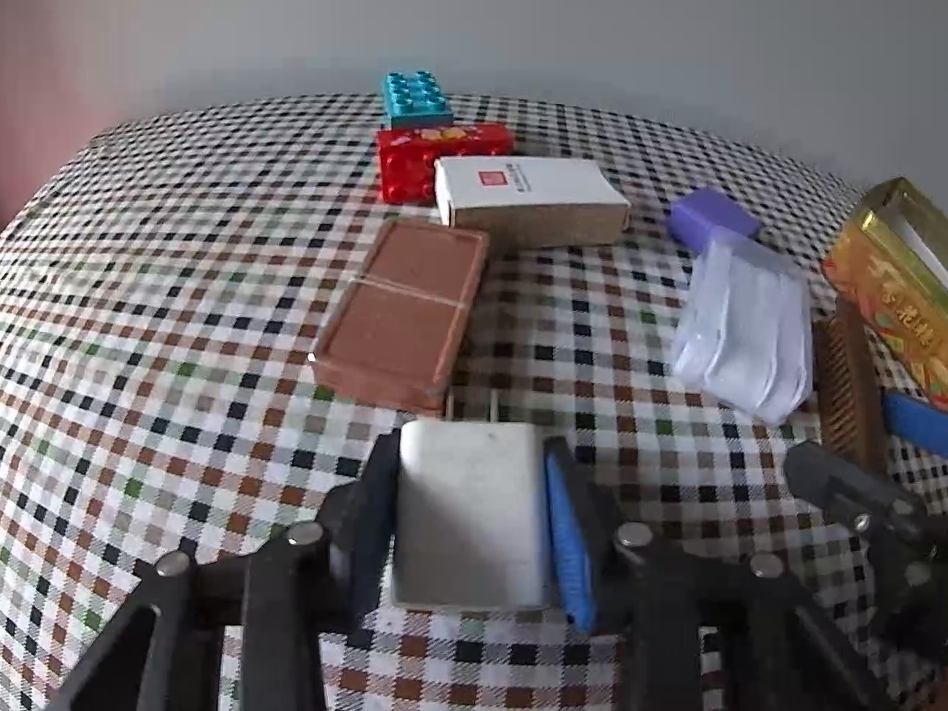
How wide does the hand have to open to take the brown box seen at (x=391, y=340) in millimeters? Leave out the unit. 52
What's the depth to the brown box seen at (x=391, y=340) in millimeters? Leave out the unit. 173
